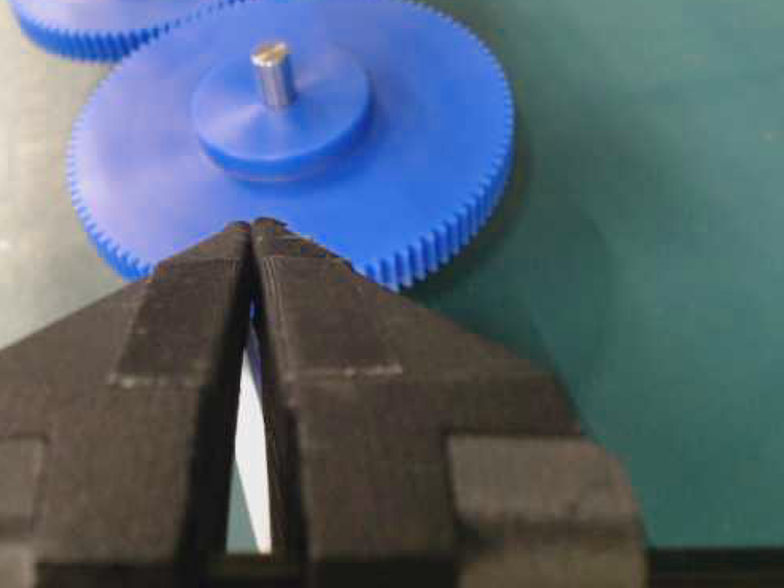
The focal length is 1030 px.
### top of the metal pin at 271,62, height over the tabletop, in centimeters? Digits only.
8.1

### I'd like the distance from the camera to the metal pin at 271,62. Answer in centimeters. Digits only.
32.1

